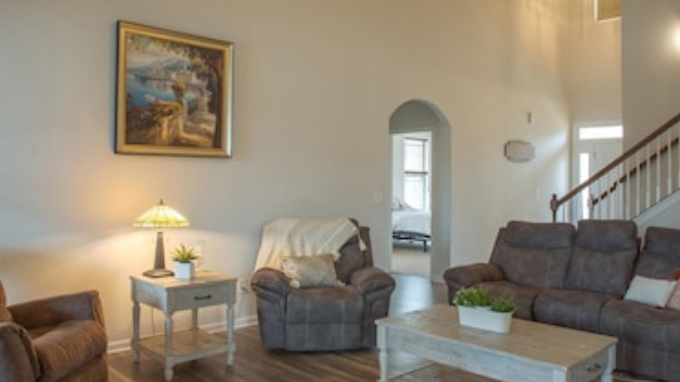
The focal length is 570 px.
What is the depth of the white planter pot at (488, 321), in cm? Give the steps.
Opposite edges: (457, 312), (511, 323)
True size ≈ 32.1 cm
Size in the image = √((511 − 457)² + (323 − 312)²) = 55 px
Depth = focal length × true size / size in the image = 570 × 32.1 / 55 = 332.7 cm
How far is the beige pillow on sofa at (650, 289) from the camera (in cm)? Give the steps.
Opposite edges: (629, 284), (671, 295)
True size ≈ 32.2 cm
Size in the image = √((671 − 629)² + (295 − 284)²) = 43 px
Depth = focal length × true size / size in the image = 570 × 32.2 / 43 = 426.8 cm
